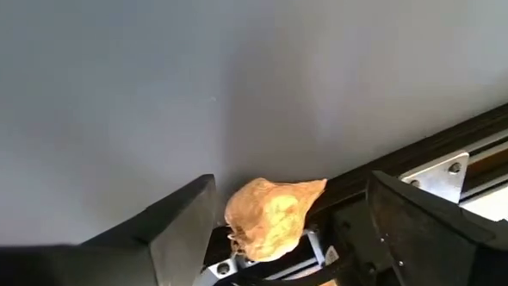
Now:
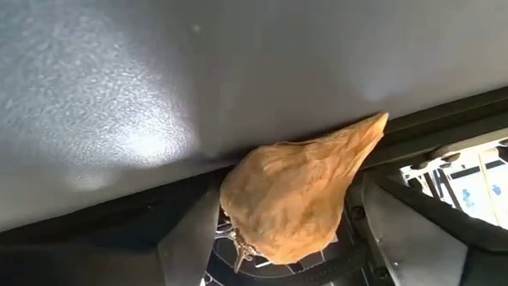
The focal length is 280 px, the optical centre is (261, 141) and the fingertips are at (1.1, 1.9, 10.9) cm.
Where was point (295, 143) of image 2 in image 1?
[277, 182]
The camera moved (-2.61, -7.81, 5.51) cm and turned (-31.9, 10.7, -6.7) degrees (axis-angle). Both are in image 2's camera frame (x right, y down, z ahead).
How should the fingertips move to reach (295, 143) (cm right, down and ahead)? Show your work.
Same point in image 1: (277, 182)
Lens distortion: small
With the camera's turn undone = (277, 182) rotated by (31.9, -10.7, 6.7) degrees = (227, 17)
Parallax in y = 17 − 143 = -126 px
Pixels from centre = 17 − 141 = -124 px
Depth = (focal length × move down − pixels from centre × move ahead) ÷ parallax = (280 × (-7.81) − (-124) × 5.51) ÷ (-126) = (-2186.8 − (-683.24)) ÷ (-126) = -1503.56 ÷ (-126) = 11.9 cm
Right of the camera = (x − centre x) × depth ÷ focal length = (295 − 261) × 11.9 ÷ 280 = 1.4 cm
Down from the camera = (y − centre y) × depth ÷ focal length = (143 − 141) × 11.9 ÷ 280 = 0.1 cm
Offset = (right, down, depth) − fingertips = (1.4, 0.1, 11.9) − (1.1, 1.9, 10.9) = (0.3, -1.8, 1.0) cm
Is that point where the fingertips would close? no
